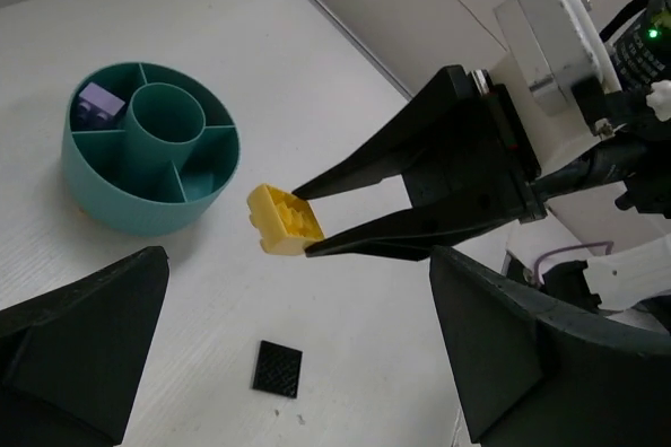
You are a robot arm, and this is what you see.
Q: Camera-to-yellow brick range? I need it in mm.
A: 234
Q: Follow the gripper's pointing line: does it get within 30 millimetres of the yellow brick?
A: Nope.
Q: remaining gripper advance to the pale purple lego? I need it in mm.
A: 214
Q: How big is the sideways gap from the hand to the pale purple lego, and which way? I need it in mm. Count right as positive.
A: -174
